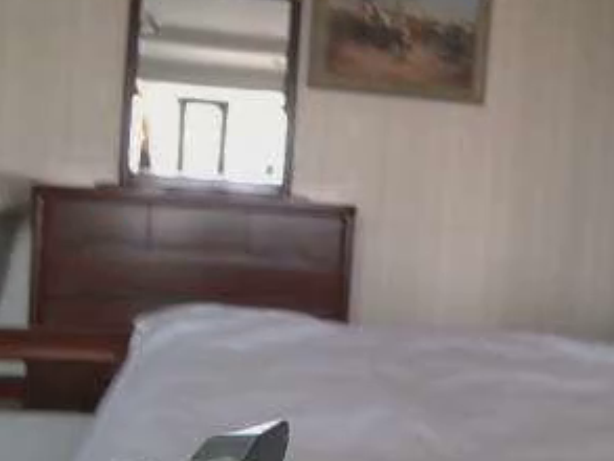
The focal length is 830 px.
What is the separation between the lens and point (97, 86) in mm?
3575

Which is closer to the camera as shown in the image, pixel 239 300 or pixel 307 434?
pixel 307 434

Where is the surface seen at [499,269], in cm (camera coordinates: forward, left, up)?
(373.8, -89.4, -18.0)

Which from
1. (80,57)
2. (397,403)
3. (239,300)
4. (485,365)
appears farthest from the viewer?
(80,57)

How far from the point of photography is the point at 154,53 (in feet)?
11.617

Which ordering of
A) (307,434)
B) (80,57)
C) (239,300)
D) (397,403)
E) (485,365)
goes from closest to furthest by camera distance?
1. (307,434)
2. (397,403)
3. (485,365)
4. (239,300)
5. (80,57)

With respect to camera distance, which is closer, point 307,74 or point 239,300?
point 239,300

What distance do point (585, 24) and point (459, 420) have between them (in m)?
3.278

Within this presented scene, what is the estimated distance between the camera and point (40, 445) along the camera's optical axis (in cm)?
137.8

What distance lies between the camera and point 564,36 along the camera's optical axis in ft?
12.267

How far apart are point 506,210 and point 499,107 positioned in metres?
0.472

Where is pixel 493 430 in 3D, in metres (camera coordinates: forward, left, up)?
(0.881, -0.204, -0.219)

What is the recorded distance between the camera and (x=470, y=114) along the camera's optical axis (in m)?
3.711

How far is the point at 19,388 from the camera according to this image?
3463 millimetres

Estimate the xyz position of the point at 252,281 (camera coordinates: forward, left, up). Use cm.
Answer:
(317.7, 19.2, -19.5)

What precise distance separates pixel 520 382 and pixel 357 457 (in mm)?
466

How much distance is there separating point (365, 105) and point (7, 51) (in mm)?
1465

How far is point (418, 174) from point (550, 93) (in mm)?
738

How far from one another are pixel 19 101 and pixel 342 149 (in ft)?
4.330

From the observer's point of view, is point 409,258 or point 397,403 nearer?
point 397,403

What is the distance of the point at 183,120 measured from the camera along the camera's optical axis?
356.4 centimetres

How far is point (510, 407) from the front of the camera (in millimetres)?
988

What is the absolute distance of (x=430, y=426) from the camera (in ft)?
2.818
